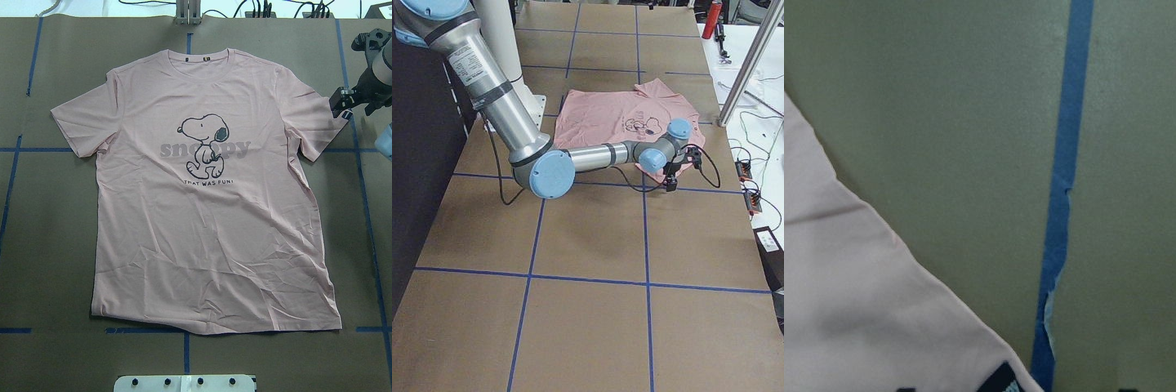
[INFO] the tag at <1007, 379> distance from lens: 15 cm.
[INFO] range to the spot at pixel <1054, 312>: 16 cm.
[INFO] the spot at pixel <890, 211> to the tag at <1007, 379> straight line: 9 cm.
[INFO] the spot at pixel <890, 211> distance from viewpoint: 17 cm.
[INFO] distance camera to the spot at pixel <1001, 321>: 16 cm.
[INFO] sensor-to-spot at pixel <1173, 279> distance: 16 cm.
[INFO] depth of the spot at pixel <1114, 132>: 17 cm.
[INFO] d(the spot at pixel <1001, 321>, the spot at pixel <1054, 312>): 2 cm.
